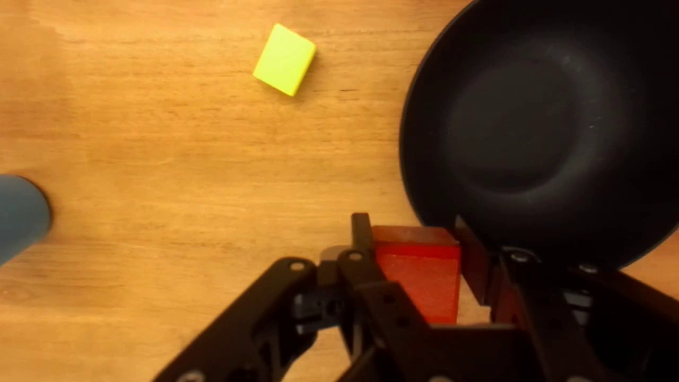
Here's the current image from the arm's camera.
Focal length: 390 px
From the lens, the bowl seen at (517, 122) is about 26.6 centimetres away.
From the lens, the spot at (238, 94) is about 27.0 centimetres away.
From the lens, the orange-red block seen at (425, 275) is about 15.6 centimetres away.
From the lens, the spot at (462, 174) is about 27.5 centimetres away.
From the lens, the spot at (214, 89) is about 26.9 centimetres away.
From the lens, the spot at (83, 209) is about 29.6 centimetres away.
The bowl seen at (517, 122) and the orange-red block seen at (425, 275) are 16.2 centimetres apart.
